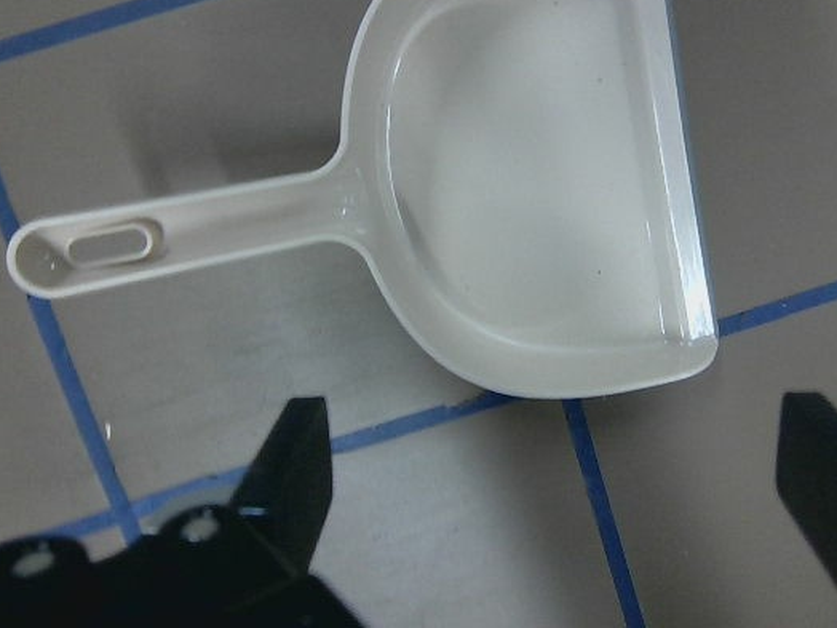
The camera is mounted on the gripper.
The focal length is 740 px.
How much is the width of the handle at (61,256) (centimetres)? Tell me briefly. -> To fit around the handle at (61,256), the fingers should spread 3.4 centimetres.
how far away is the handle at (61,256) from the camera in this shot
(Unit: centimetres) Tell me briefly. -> The depth of the handle at (61,256) is 34.1 centimetres.
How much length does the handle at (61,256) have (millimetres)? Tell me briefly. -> From one end to the other, the handle at (61,256) is roughly 158 millimetres.
